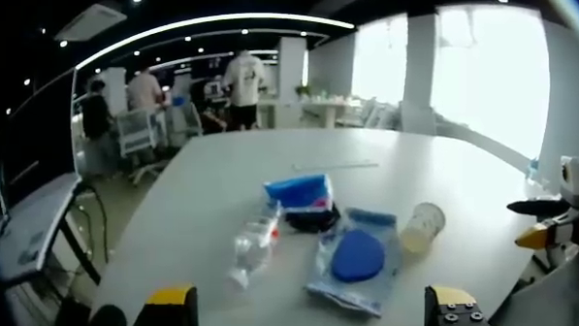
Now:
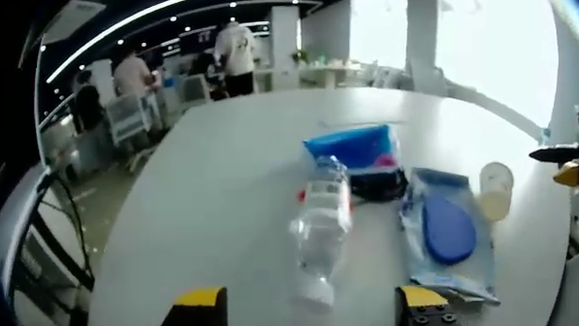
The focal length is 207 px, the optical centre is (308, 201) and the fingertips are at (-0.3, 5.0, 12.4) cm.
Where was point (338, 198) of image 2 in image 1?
[266, 228]
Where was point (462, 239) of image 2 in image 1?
[365, 264]
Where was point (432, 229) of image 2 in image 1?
[339, 255]
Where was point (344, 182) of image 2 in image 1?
[275, 218]
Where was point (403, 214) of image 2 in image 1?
[322, 243]
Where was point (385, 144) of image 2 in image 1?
[322, 189]
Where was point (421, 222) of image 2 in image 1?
[334, 249]
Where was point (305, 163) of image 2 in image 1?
[263, 200]
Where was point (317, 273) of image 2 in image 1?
[242, 268]
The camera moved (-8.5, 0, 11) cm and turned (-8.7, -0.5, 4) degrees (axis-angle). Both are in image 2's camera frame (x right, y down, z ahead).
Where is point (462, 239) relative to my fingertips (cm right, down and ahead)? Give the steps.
In image 1: (365, 264)
Lens distortion: too large to triangulate
Estimated depth ≈ 18.6 cm
Right of the camera ≈ 17.6 cm
Down from the camera ≈ 4.3 cm
Offset = (right, down, depth) - fingertips = (17.6, 4.3, 18.6) - (-0.3, 5.0, 12.4) = (17.9, -0.7, 6.2) cm
Between the fingers? no
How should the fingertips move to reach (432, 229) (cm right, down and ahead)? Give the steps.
In image 1: (339, 255)
Lens distortion: too large to triangulate
Estimated depth ≈ 20.2 cm
Right of the camera ≈ 13.9 cm
Down from the camera ≈ 3.1 cm
Offset = (right, down, depth) - fingertips = (13.9, 3.1, 20.2) - (-0.3, 5.0, 12.4) = (14.2, -1.9, 7.8) cm
Between the fingers? no
